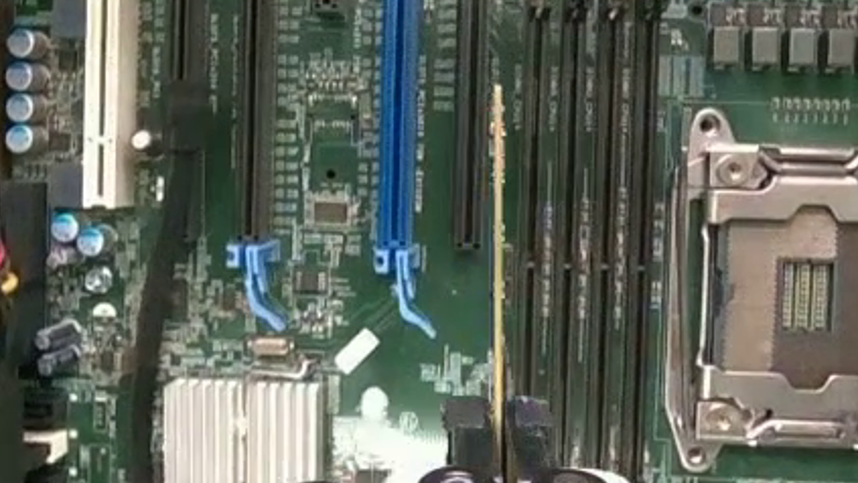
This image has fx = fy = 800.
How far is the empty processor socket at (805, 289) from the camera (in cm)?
22.3
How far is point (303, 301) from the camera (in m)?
0.23
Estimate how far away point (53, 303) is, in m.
0.24
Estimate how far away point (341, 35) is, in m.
0.23
